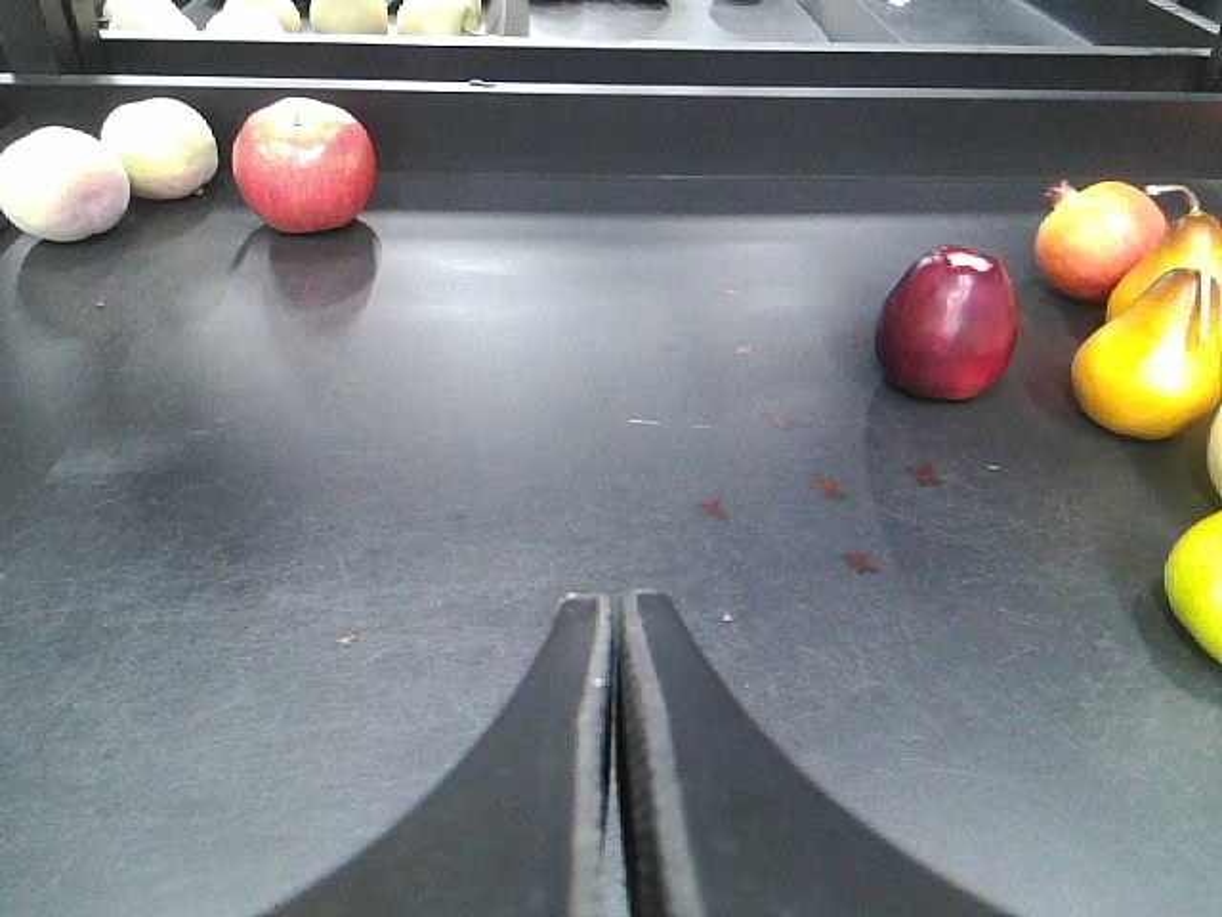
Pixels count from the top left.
Q1. I need to know which of the red apple seen at (x=302, y=165) and the dark-red apple seen at (x=948, y=319) is farther from the camera.
A1. red apple

Q2. what's the real distance the dark-red apple seen at (x=948, y=319) to the black tray
In m, please. Number only.
A2. 0.271

Q3. How far should the jaws open to grab the dark-red apple seen at (x=948, y=319)? In m, please. Number only.
A3. 0.075

